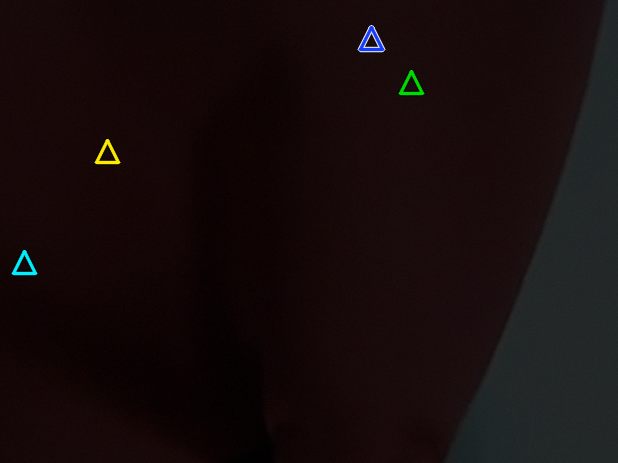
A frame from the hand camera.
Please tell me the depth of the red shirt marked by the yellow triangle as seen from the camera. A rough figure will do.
About 124 mm.
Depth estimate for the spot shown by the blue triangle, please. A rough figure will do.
About 112 mm.
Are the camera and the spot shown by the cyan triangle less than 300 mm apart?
Yes.
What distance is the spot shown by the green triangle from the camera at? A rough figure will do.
About 114 mm.
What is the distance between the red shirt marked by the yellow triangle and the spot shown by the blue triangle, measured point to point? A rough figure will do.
About 37 mm.
